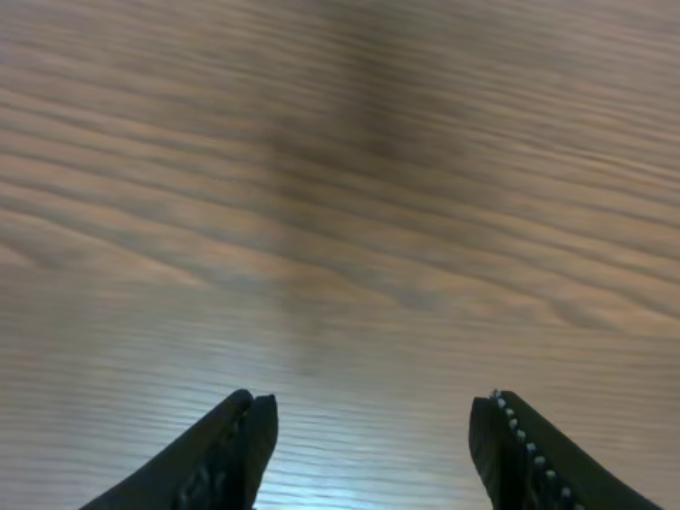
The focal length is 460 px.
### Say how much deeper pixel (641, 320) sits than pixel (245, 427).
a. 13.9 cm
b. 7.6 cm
a

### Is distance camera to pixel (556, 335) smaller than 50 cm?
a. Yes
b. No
a

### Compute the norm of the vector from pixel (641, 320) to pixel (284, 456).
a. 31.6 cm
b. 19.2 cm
b

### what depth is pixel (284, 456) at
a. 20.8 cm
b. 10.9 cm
a

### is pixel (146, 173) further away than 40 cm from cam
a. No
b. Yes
a

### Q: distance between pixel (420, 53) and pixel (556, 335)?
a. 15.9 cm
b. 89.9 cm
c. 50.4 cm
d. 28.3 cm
a

